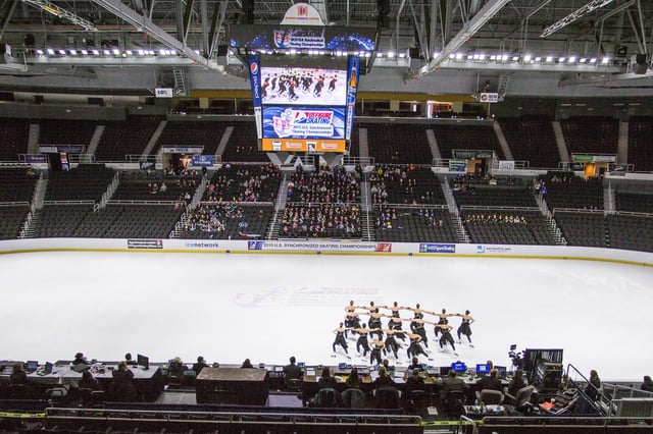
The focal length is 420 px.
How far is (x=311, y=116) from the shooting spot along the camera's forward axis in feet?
47.6

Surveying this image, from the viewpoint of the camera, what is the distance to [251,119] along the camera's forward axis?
117 ft

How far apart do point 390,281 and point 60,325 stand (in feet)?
41.8

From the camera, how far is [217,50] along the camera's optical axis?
17.2m

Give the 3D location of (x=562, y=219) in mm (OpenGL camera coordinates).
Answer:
(14545, -157, -26047)

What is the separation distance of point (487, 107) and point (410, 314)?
85.9 feet

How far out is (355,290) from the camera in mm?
17719

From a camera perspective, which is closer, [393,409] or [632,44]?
[393,409]

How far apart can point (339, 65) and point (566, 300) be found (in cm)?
1275

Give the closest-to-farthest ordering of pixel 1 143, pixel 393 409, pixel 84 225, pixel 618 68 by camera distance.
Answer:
pixel 393 409
pixel 618 68
pixel 84 225
pixel 1 143

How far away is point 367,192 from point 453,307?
47.3 feet

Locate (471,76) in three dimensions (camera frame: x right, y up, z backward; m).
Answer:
(11.01, 10.62, -32.03)

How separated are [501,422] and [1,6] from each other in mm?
25698

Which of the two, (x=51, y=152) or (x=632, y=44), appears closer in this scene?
(x=632, y=44)

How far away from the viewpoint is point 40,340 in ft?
42.3

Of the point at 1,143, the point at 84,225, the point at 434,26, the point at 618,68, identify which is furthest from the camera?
the point at 1,143

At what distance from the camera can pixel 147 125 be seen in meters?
34.7

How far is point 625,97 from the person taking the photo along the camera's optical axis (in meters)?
32.9

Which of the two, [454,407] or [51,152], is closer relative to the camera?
[454,407]

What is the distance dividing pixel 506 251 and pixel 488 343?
40.4ft

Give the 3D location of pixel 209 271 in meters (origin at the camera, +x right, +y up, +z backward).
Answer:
(-5.62, -2.63, -20.34)

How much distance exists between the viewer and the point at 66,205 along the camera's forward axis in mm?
27156

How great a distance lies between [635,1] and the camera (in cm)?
1762
